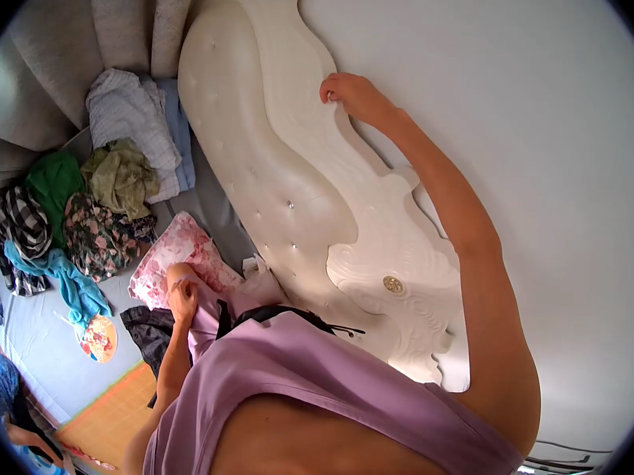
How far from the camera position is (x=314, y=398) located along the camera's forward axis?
0.671 feet

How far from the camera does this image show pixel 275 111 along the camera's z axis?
48.5 centimetres

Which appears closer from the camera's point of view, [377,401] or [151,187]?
[377,401]

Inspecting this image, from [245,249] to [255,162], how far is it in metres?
0.405

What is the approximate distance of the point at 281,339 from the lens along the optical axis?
0.319 meters

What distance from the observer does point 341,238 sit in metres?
0.588

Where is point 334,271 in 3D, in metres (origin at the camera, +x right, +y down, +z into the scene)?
(0.050, 0.099, 0.703)

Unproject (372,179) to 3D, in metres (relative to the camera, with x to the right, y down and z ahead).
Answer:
(0.102, -0.106, 0.433)

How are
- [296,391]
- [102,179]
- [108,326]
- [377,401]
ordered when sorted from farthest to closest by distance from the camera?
[108,326], [102,179], [296,391], [377,401]

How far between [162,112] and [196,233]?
44.4cm

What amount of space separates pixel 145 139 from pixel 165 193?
20.3cm

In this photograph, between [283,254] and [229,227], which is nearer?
[283,254]

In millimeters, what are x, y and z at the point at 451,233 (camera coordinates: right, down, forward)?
(182, -4, 294)

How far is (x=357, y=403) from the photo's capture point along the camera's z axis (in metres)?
0.193

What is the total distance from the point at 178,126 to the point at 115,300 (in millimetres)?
682

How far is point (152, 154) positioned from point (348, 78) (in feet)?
2.090

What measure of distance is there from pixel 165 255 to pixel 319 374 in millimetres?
677

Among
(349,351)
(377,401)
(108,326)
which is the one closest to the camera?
(377,401)

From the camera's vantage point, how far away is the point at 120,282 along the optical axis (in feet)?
2.164

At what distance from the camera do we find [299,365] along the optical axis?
0.882 feet

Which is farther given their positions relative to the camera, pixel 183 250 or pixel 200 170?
pixel 200 170

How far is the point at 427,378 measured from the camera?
2.208 ft

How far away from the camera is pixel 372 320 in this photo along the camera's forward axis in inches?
27.15
